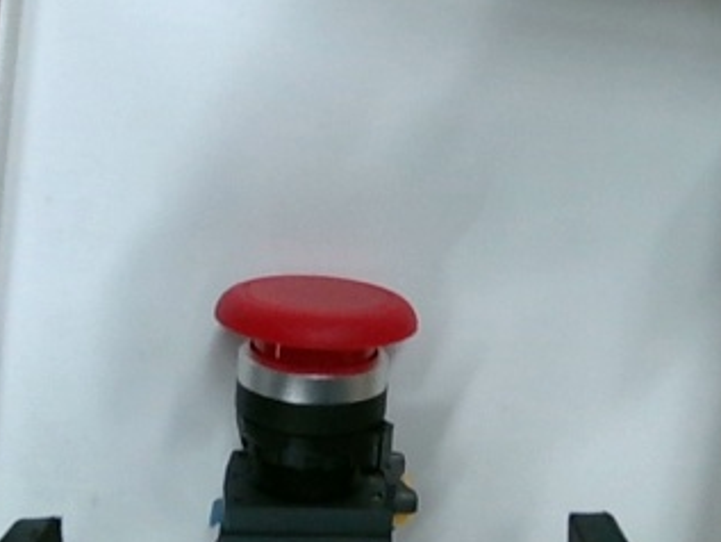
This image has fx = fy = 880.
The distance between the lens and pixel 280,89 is 17.7 cm.
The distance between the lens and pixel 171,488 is 19.1 cm.
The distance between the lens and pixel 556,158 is 18.5 cm.
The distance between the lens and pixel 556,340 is 19.3 cm.
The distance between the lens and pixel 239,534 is 16.6 cm.
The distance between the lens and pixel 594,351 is 19.4 cm.
